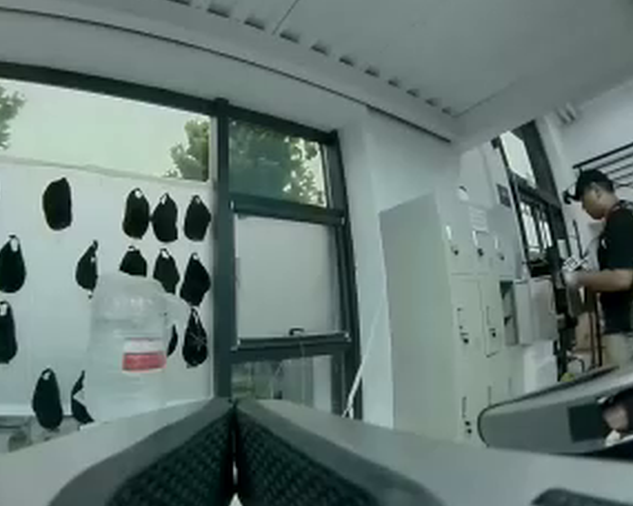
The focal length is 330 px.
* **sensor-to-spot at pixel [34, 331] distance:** 1.1 m.
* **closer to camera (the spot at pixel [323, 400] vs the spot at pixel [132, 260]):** The spot at pixel [132, 260].
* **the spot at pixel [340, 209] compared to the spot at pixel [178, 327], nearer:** The spot at pixel [178, 327].
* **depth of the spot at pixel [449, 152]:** 3.0 m.
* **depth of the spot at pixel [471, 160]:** 3.3 m.
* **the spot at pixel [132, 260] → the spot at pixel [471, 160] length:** 3.2 m.
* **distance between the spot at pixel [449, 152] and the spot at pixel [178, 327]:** 2.7 m.
